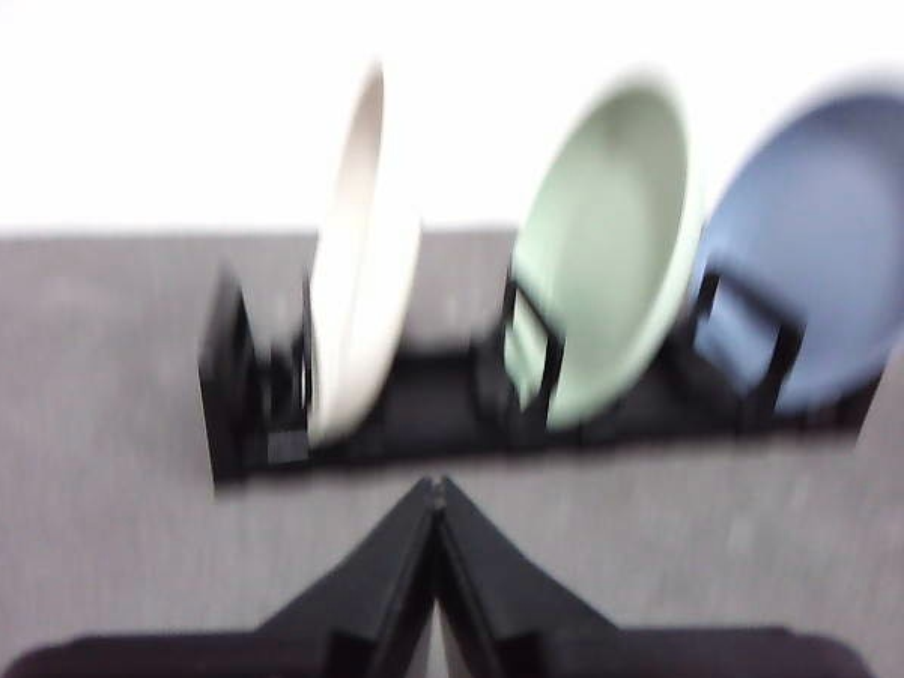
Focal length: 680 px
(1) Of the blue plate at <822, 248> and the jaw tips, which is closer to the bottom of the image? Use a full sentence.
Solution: The jaw tips are closer to the bottom edge than the blue plate at <822, 248>.
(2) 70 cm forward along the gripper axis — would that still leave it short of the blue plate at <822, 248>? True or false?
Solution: False.
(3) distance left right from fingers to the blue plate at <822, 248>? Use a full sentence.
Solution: Measured left/right from the fingertips, the blue plate at <822, 248> sits 25.5 cm right.
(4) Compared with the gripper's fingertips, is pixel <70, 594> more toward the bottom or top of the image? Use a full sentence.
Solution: Pixel <70, 594> is nearer the bottom of the image than the gripper's fingertips.
